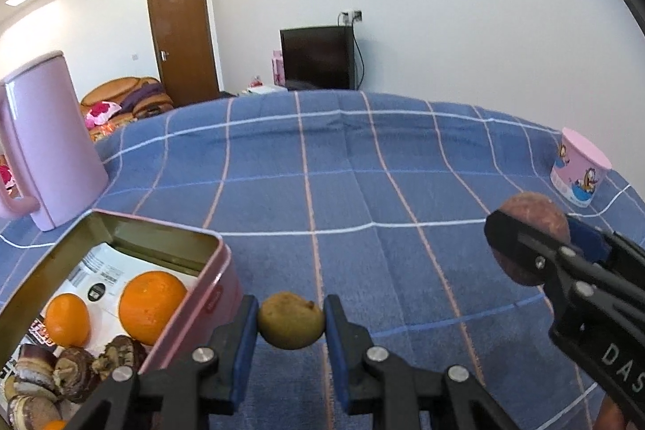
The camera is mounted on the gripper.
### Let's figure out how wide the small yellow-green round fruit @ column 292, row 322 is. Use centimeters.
Approximately 2.7 centimeters

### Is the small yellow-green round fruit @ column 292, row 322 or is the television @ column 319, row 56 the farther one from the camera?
The television

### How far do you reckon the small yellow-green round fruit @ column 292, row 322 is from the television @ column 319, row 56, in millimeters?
Approximately 1765 millimeters

